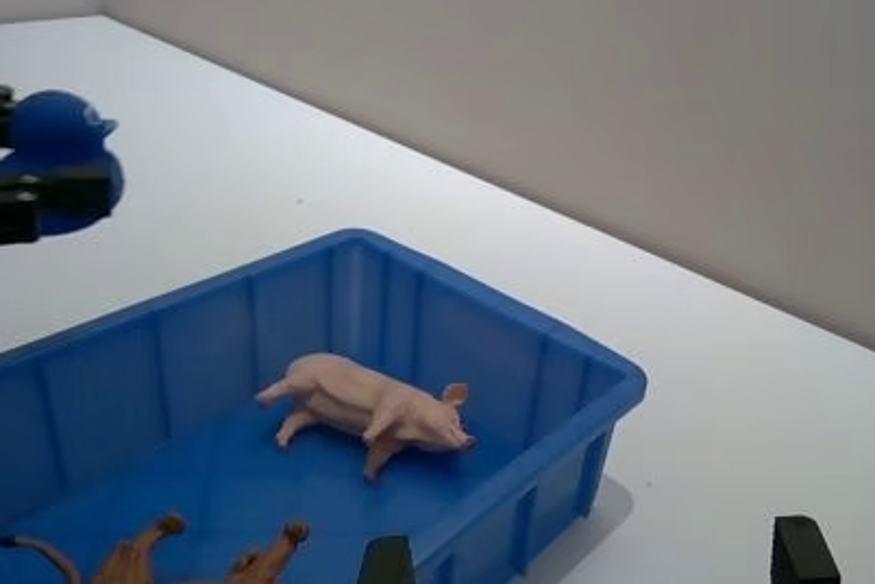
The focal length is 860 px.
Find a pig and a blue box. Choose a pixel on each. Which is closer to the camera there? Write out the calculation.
Pig: pixel (334, 391), depth: about 38.9 cm
Blue box: pixel (90, 430), depth: about 34.0 cm
Compare the depths: 34.0 < 38.9
Answer: blue box
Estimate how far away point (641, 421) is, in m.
0.45
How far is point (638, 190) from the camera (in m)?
0.62
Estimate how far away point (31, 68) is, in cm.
73.2
